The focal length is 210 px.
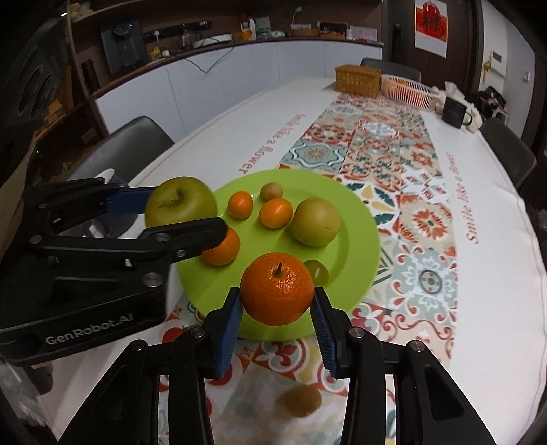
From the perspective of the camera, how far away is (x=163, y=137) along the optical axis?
0.45 metres

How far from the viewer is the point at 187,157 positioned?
1.286 ft

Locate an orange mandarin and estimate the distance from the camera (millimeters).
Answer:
[277,293], 97 millimeters

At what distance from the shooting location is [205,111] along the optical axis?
102.2 cm

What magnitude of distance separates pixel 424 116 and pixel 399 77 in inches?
13.00

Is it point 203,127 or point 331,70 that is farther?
point 331,70

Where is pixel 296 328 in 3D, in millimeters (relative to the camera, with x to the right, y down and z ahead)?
(16, 75, 160)

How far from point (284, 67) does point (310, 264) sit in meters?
1.97

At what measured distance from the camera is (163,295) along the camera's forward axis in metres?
0.06

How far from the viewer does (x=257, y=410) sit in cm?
13.3

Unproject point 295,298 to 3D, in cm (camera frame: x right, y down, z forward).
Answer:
(0.9, 3.0, 9.8)

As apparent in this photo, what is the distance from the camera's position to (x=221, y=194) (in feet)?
0.88

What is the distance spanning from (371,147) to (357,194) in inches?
5.81

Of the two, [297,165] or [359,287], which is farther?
[297,165]

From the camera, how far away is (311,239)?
200 mm

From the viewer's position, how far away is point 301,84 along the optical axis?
708 mm

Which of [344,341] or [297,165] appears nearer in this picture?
[344,341]

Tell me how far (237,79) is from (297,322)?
4.840 ft
